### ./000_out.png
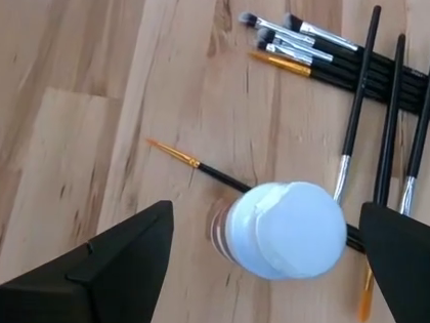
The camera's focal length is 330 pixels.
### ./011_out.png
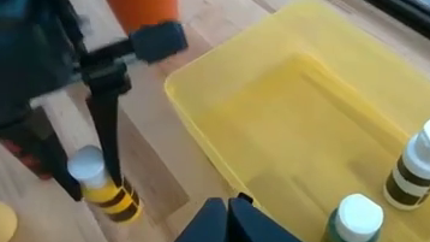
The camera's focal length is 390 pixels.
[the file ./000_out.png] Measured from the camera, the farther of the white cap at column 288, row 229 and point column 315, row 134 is point column 315, row 134.
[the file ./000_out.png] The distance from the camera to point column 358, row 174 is 20.2 centimeters.
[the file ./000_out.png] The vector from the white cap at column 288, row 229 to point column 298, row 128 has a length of 12.4 centimeters.
